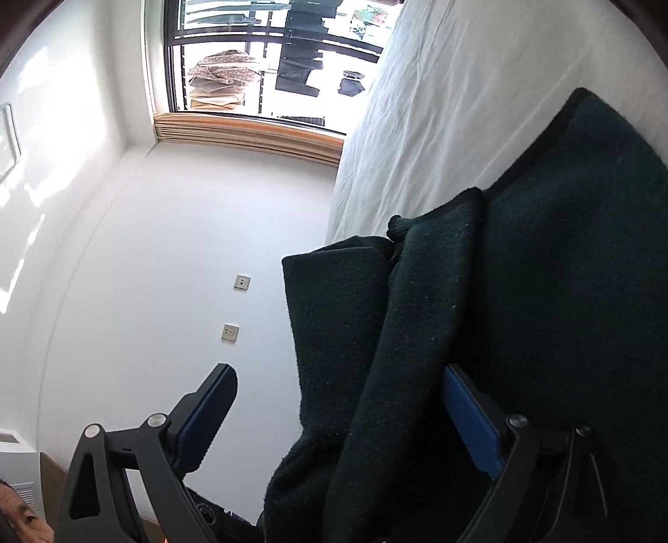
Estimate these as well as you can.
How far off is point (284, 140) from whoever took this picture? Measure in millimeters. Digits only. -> 2096
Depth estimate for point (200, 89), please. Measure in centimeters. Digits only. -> 210.2
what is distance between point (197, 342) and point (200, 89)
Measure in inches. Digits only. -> 101.2
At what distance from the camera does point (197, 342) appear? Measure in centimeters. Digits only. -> 134.2
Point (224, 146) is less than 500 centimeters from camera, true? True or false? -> True.
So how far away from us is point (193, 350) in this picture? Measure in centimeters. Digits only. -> 131.4
